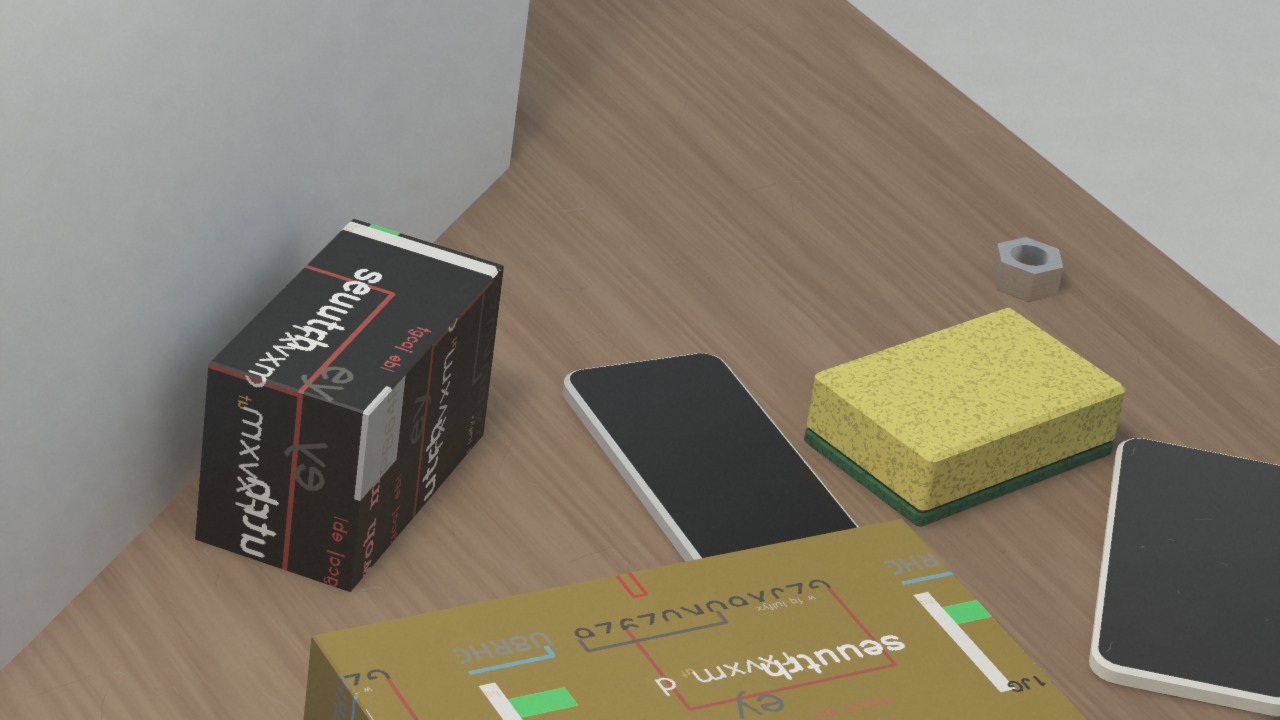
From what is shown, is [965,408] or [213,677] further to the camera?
[965,408]

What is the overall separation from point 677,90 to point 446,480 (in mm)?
335

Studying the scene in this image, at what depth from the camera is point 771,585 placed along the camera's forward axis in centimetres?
125.8

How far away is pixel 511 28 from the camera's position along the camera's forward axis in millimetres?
1554

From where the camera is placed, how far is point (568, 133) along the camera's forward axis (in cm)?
163.6

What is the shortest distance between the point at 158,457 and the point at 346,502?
0.075 meters

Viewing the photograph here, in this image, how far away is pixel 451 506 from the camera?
1388 mm

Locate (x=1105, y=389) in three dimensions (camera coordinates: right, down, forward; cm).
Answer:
(17.6, 1.1, 145.2)

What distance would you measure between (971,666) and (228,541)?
0.277 m

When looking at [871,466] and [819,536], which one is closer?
[819,536]

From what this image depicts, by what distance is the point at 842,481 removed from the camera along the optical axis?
4.704ft

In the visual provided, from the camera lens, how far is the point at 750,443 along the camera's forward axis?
1433mm

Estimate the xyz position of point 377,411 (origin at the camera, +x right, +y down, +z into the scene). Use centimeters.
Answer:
(-8.9, 1.8, 130.3)

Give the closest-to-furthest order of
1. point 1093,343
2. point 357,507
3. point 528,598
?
1. point 528,598
2. point 357,507
3. point 1093,343

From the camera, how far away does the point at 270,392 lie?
130.7cm

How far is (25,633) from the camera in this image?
4.210 ft

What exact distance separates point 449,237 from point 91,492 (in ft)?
0.950
